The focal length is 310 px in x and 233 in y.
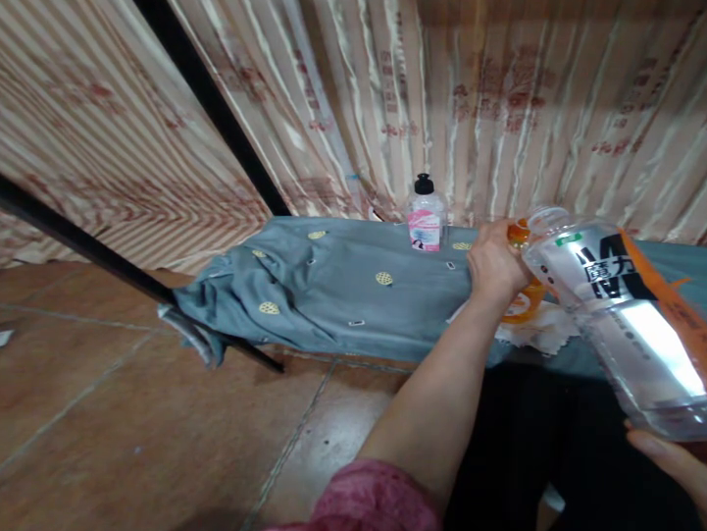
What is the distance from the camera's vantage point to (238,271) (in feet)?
1.91

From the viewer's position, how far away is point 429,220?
1.630 feet

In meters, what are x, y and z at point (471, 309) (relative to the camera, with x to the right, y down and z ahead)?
(0.114, 0.058, 0.292)

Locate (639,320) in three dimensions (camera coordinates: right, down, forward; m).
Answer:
(0.172, 0.045, 0.159)

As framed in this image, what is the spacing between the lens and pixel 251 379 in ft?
3.18

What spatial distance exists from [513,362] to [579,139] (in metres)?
0.71

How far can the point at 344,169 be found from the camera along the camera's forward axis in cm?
105.5

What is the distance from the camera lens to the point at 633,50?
488 millimetres

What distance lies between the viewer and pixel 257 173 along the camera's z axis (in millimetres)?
676

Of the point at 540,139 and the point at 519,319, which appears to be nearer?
the point at 519,319

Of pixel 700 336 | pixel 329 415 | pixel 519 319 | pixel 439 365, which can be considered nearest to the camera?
pixel 700 336

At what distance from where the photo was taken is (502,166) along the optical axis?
0.78m

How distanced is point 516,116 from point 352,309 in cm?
69.2

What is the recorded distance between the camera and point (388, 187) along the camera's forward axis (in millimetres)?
987

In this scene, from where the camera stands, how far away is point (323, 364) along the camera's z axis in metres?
0.94

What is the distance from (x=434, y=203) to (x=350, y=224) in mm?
244

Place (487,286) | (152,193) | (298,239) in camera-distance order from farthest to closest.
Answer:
(152,193)
(298,239)
(487,286)

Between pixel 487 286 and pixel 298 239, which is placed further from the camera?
pixel 298 239

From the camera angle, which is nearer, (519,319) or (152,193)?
(519,319)

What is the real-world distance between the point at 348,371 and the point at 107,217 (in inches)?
71.66

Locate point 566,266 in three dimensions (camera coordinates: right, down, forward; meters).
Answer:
(0.157, 0.002, 0.204)

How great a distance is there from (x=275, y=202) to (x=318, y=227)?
0.12m

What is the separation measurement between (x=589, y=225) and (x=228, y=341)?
2.546 feet
